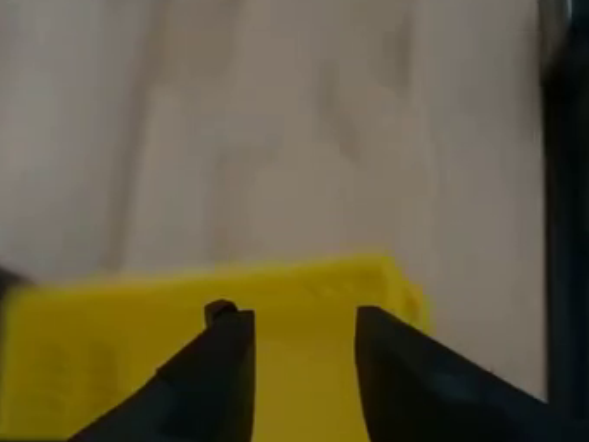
> Sideways adjustment for the yellow basket at pixel <89, 335>?
A: left: 87 mm B: right: 87 mm
A
> The yellow basket at pixel <89, 335> — how far ahead of the fingertips along the approach axis?
A: 86 mm B: 174 mm C: 122 mm D: 60 mm
C
